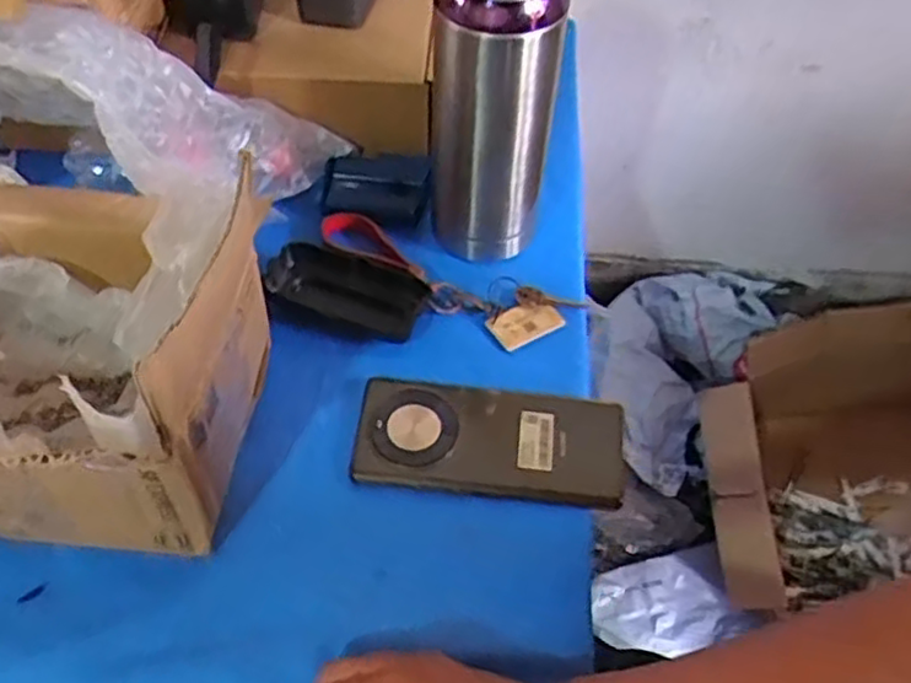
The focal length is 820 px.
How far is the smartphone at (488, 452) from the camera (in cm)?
50.2
